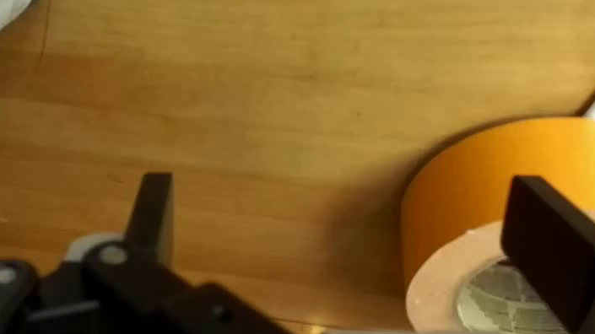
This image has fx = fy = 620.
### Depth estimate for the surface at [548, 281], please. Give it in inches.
roughly 5.8in

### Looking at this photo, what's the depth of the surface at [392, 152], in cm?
roughly 28.5cm

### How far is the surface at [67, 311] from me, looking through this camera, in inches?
roughly 4.3in

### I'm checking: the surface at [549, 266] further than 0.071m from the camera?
yes

